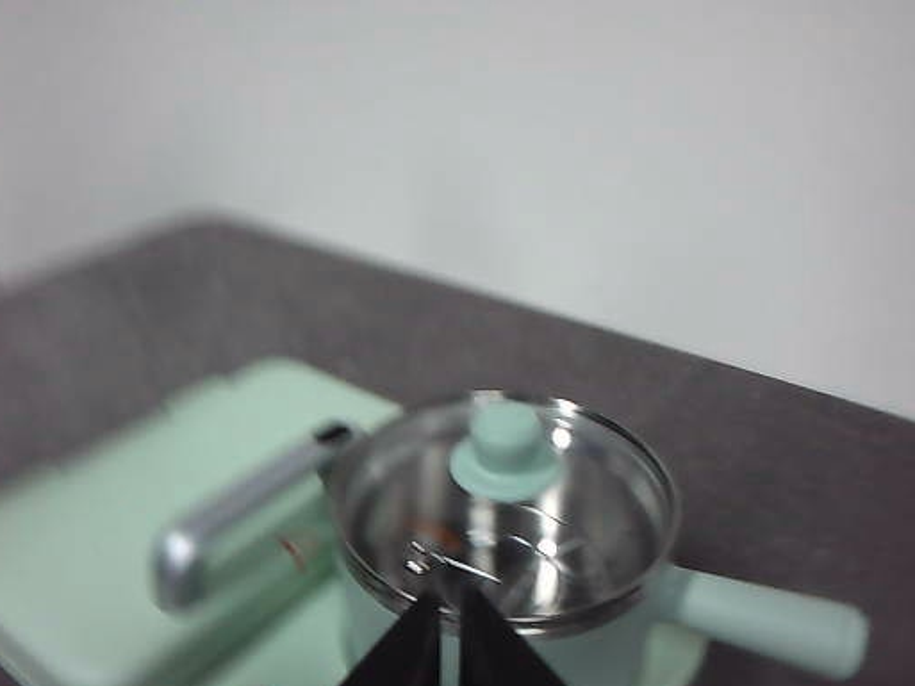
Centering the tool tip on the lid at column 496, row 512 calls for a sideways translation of 2.2cm to the right.
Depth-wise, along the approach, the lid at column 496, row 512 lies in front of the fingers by 20.9cm.
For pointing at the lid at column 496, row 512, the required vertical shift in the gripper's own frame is down.
